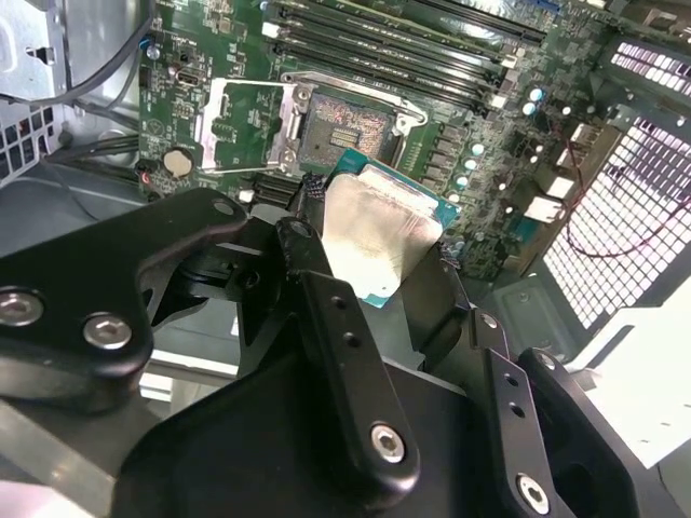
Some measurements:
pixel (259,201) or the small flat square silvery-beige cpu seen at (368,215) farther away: Pixel (259,201).
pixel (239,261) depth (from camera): 10.4 cm.
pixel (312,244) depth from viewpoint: 10.8 cm.
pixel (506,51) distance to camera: 26.8 cm.
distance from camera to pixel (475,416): 8.3 cm.
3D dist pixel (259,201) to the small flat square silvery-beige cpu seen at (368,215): 21.0 cm.
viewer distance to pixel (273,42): 26.6 cm.
